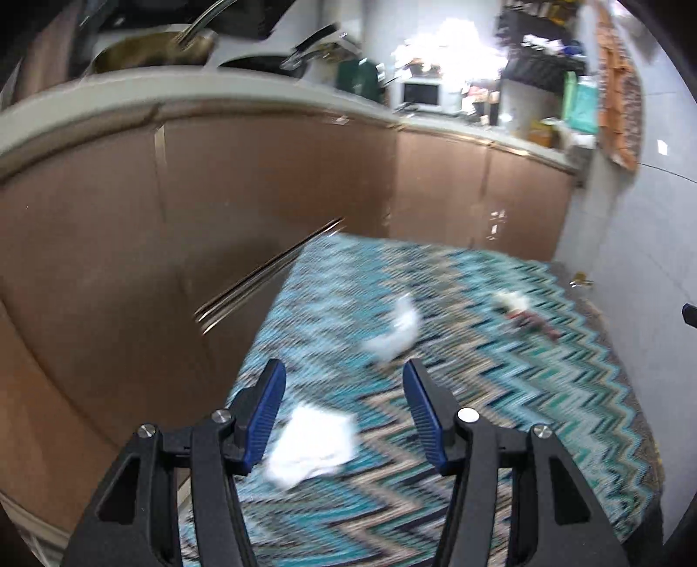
- Depth estimate for the crumpled white tissue at <394, 332>, please. (Unit: meters)
= 0.289
- What is the distance between the camera and the point at <407, 194>, in meters?
= 1.268
- How far off is the flat white tissue at <312, 443> from the crumpled white tissue at <394, 332>, in meters?
= 0.150
- how far is the teal zigzag cloth at <501, 393> from the dark red wrapper at <523, 314> in real life
(Unit: meters)
= 0.158
